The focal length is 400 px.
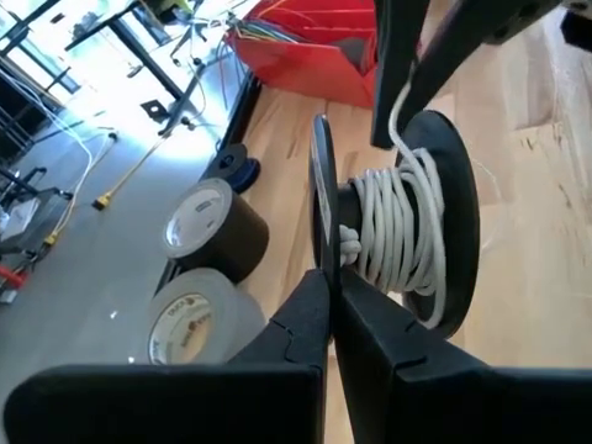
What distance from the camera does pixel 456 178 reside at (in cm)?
11.9

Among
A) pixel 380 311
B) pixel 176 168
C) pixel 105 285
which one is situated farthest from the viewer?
pixel 176 168

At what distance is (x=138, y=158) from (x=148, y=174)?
335 mm

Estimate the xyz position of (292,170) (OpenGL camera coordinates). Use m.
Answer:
(-0.004, 0.068, -0.533)

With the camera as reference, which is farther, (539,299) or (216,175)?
(216,175)

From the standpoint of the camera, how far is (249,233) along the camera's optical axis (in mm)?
453

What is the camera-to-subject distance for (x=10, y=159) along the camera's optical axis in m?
3.917

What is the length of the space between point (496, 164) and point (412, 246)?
30.9 centimetres

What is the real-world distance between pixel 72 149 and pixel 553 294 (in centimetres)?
442.2

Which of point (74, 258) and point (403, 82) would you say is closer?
point (403, 82)

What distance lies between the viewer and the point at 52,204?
330.7 centimetres

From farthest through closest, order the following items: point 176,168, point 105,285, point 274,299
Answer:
point 176,168 > point 105,285 > point 274,299

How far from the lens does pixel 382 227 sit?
117 millimetres

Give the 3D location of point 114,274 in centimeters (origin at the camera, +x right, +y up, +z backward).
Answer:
(-106.2, -30.7, -229.7)

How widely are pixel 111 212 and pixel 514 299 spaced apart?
9.559 ft

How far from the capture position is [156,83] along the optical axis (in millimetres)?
3536

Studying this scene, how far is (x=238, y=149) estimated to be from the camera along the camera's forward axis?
1.873 feet

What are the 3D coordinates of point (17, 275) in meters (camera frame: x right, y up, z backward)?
(-2.034, -0.393, -2.848)

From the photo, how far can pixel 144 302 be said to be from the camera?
6.511 feet

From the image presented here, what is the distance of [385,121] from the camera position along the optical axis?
0.572 feet

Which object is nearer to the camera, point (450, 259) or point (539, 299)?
point (450, 259)

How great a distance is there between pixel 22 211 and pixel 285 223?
3.680 m

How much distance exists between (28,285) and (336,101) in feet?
9.845
